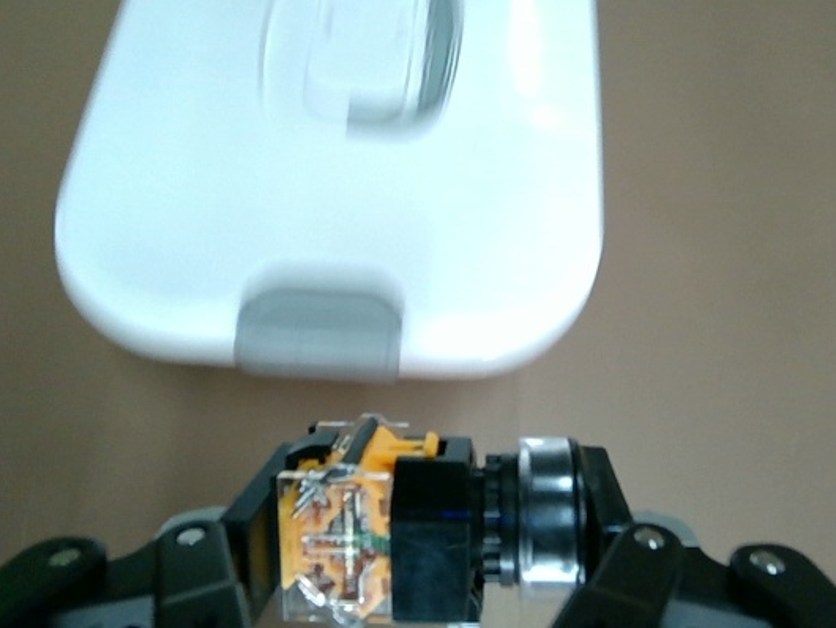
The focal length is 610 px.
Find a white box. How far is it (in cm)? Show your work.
Location: (343, 123)
Endpoints: (82, 124), (600, 124)
Apparent span = 600 - 82 = 518 px
Physical span ≈ 23.9 cm
Distance = focal length * physical span / apparent span = 610 * 23.9 / 518 = 28.1 cm
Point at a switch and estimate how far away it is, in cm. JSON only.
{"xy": [399, 527], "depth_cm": 11.7}
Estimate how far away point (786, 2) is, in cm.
56.6
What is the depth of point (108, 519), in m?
0.34
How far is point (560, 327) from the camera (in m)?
0.27
